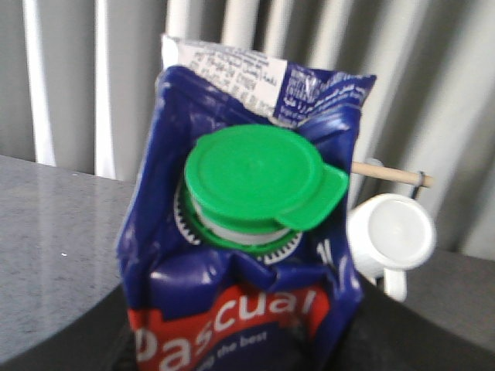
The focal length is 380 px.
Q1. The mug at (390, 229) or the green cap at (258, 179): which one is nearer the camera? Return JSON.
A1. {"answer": "green cap"}

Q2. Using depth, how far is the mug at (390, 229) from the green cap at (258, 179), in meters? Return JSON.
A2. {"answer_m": 0.326}

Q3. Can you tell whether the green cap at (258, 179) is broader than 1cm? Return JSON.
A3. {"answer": true}

